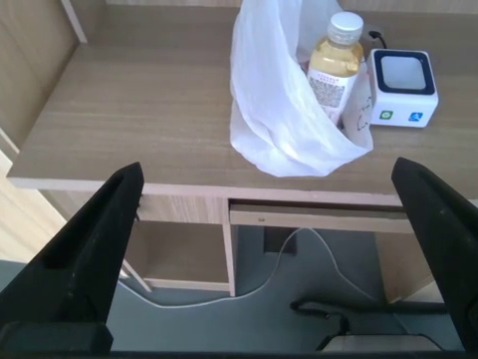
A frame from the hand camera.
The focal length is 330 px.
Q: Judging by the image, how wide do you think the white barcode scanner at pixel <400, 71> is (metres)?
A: 0.092 m.
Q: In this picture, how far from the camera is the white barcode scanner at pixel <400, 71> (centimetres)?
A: 48.8 cm.
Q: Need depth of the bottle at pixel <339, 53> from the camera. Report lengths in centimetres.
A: 37.9 cm.
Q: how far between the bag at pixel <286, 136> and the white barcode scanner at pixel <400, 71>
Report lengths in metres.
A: 0.237 m.
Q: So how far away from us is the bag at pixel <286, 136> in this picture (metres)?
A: 0.395 m.
